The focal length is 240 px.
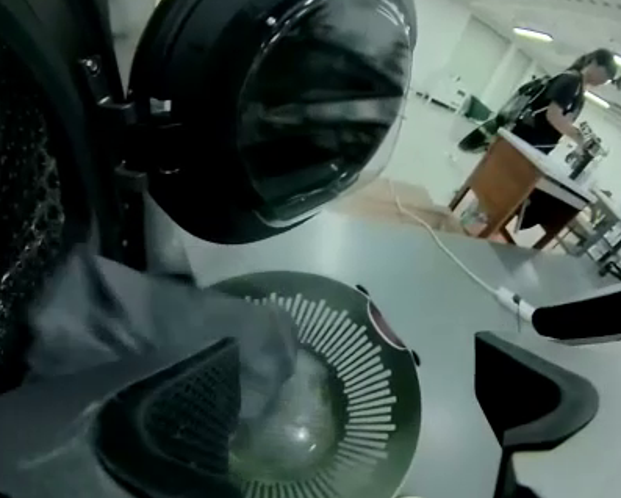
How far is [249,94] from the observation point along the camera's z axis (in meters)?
0.177

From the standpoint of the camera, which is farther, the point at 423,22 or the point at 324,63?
the point at 423,22

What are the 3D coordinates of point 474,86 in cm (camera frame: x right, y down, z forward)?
(384.1, -391.3, 402.1)

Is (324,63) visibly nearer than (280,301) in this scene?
Yes

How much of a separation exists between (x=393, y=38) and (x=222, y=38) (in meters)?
0.229

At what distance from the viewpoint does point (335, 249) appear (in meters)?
0.742

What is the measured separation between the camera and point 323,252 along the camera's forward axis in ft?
2.381

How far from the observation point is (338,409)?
0.459 meters

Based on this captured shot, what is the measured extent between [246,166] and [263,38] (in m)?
0.118

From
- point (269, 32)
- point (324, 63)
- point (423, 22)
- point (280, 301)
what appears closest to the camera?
point (269, 32)

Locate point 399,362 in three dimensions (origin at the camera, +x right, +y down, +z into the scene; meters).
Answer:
(0.122, 0.166, 0.310)

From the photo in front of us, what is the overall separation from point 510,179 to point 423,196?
1.960 ft

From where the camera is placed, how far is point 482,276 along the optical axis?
2.564ft

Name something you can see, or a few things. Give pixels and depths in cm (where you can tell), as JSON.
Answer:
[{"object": "grey garment", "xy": [119, 317]}, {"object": "green slotted basket", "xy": [362, 364], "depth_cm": 39.5}]

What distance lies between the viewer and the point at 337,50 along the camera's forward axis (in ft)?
0.657

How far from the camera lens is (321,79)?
219mm

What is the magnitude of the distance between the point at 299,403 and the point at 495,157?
4.214ft

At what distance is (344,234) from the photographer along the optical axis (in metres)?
0.801
